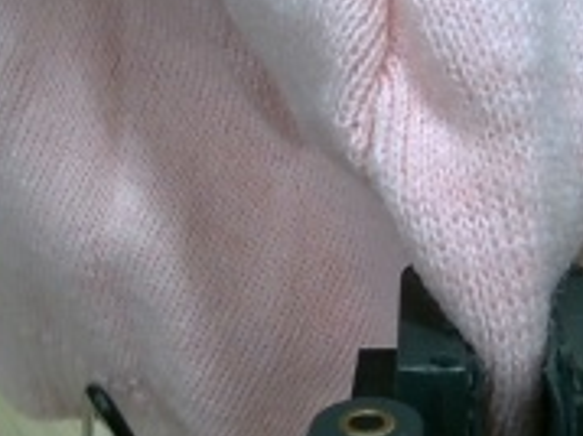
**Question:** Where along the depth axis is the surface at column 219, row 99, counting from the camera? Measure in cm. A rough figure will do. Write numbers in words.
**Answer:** Thirteen centimetres.

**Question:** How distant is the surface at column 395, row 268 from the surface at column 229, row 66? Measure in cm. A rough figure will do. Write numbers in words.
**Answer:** Five centimetres.

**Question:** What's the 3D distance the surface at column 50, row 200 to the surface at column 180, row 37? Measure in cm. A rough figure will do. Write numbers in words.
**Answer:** Five centimetres.

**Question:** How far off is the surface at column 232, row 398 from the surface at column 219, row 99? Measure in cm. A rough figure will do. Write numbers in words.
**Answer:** Seven centimetres.

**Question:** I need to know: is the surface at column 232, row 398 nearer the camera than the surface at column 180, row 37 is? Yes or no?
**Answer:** No.

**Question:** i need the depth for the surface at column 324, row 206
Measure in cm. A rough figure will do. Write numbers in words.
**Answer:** Twelve centimetres.

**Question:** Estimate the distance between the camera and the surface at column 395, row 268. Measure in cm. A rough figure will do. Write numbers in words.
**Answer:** Eleven centimetres.

